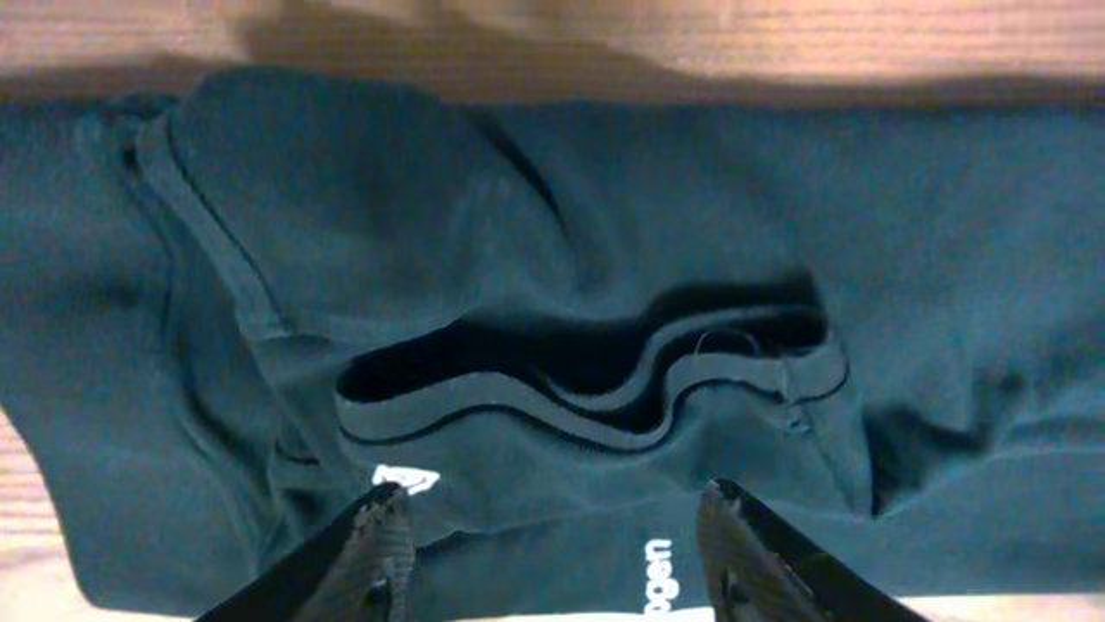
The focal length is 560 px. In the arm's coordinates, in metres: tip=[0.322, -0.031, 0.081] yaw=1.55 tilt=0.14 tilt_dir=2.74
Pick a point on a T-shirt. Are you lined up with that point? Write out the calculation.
T-shirt: at (555, 310)
Going straight down, the gripper lands at: (540, 351)
Offset right in the picture ~ 0.004 m
Offset up in the picture ~ 0.013 m
Picture right, in the arm's axes = (cos(yaw), sin(yaw)) = (cos(1.55), sin(1.55)) = (0.021, 1.000)
Picture up, in the arm's axes = (-sin(yaw), cos(yaw)) = (-1.000, 0.021)
Move = offset right * picture right + offset up * picture up = 0.004 * (0.021, 1.000) + 0.013 * (-1.000, 0.021) = (-0.013, 0.004) m
New position = tip + move = (0.322, -0.031) + (-0.013, 0.004) = (0.309, -0.027) m
Length of the move = sqrt((-0.013)**2 + 0.004**2) = 0.014 m
Lined up (within 0.02 m)? 0.014 < 0.02, so yes
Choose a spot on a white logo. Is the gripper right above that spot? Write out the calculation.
White logo: at (662, 588)
Going straight down, the gripper lands at: (540, 351)
Offset right in the picture ~ 0.046 m
Offset up in the picture ~ -0.104 m
Picture right, in the arm's axes = (cos(yaw), sin(yaw)) = (cos(1.55), sin(1.55)) = (0.021, 1.000)
Picture up, in the arm's axes = (-sin(yaw), cos(yaw)) = (-1.000, 0.021)
Move = offset right * picture right + offset up * picture up = 0.046 * (0.021, 1.000) + (-0.104) * (-1.000, 0.021) = (0.105, 0.044) m
New position = tip + move = (0.322, -0.031) + (0.105, 0.044) = (0.427, 0.013) m
Length of the move = sqrt(0.105**2 + 0.044**2) = 0.114 m
Lined up (within 0.02 m)? 0.114 >= 0.02, so no
